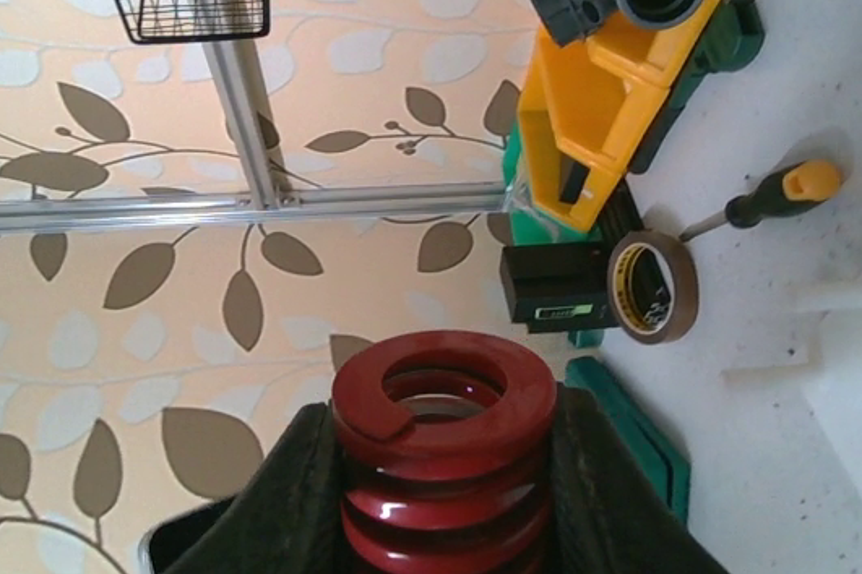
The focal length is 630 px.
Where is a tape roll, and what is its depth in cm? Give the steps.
Pixel: (659, 323)
Edge pixels: (654, 232), (654, 344)
Apparent size = 344 - 232 = 112 px
Actual size ≈ 9.5 cm
Depth = focal length · actual size / apparent size = 630 · 9.5 / 112 = 53.4 cm
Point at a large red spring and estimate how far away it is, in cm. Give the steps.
Pixel: (437, 485)
Edge pixels: (348, 465), (547, 465)
Apparent size = 547 - 348 = 199 px
Actual size ≈ 2.6 cm
Depth = focal length · actual size / apparent size = 630 · 2.6 / 199 = 8.2 cm
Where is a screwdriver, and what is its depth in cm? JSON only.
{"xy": [797, 187], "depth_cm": 35.1}
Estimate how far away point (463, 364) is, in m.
0.099
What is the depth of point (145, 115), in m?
0.717
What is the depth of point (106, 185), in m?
0.822
